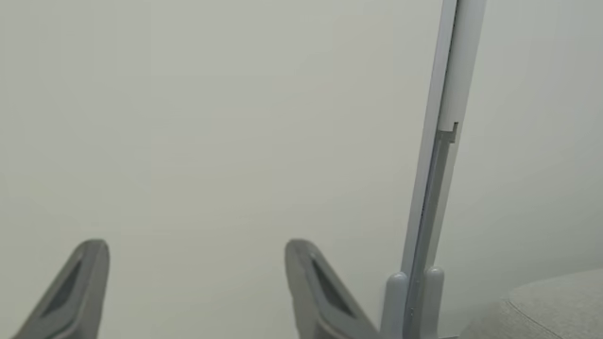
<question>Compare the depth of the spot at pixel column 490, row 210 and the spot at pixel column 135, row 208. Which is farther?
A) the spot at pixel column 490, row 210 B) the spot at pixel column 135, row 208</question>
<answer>A)</answer>
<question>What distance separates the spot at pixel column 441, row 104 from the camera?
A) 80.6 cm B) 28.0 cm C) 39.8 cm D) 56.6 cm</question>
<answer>A)</answer>
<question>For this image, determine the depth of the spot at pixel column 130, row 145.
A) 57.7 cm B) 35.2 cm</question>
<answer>A)</answer>
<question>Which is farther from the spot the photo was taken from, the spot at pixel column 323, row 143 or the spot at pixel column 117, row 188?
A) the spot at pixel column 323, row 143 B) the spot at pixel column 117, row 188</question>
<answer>A)</answer>
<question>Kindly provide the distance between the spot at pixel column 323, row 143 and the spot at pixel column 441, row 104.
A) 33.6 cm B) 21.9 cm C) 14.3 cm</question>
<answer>B)</answer>
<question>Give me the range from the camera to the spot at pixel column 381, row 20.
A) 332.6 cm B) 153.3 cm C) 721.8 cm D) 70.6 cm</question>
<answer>D)</answer>
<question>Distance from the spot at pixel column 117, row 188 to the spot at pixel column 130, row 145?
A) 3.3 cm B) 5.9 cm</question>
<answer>B)</answer>
